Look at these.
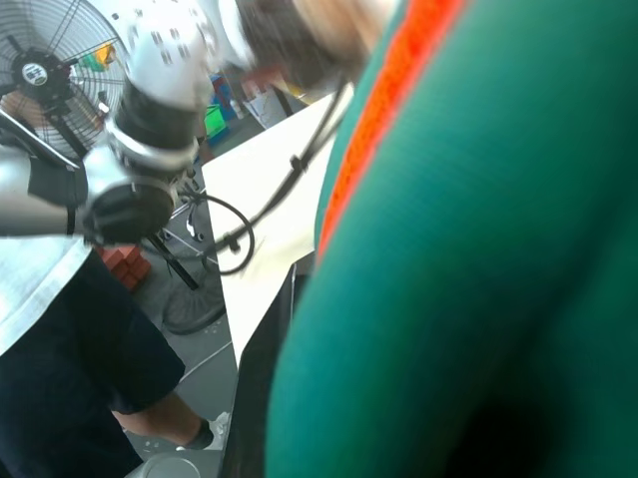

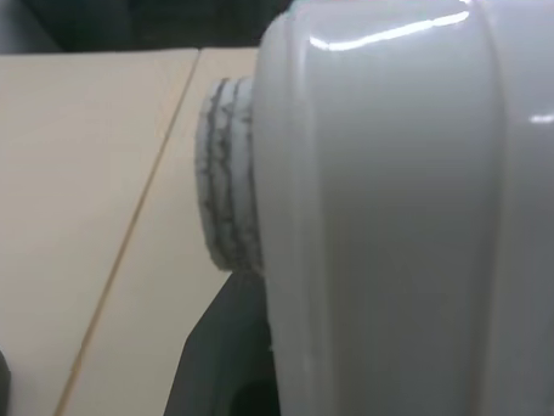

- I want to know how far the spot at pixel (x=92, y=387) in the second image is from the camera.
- 32.2 cm
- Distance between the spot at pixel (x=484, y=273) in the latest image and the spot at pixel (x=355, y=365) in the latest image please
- 2.1 cm
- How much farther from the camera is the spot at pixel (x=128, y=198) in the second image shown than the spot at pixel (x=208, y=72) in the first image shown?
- 20.9 cm
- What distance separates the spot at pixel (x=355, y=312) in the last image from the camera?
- 6.1 cm
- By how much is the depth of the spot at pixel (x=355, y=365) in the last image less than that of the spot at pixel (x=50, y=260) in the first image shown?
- 51.5 cm
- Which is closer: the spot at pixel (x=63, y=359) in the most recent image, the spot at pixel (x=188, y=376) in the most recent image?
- The spot at pixel (x=188, y=376) in the most recent image
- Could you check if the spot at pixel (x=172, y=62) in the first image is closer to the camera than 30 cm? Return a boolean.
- True
